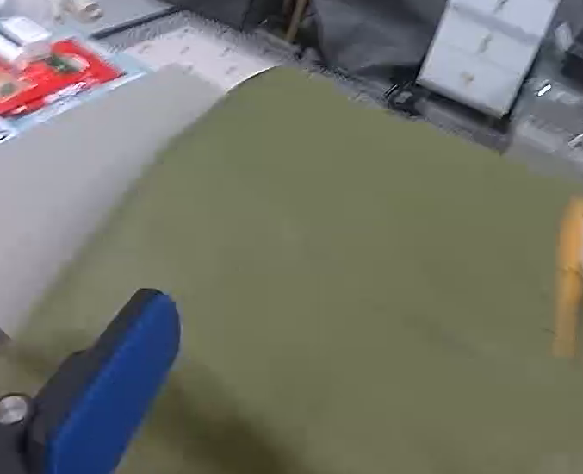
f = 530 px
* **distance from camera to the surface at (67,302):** 128 mm
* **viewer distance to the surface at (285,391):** 128 mm
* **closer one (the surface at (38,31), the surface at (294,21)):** the surface at (38,31)
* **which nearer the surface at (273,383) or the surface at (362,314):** the surface at (273,383)
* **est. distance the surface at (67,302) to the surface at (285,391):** 59 mm
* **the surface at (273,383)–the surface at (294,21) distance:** 1844 mm
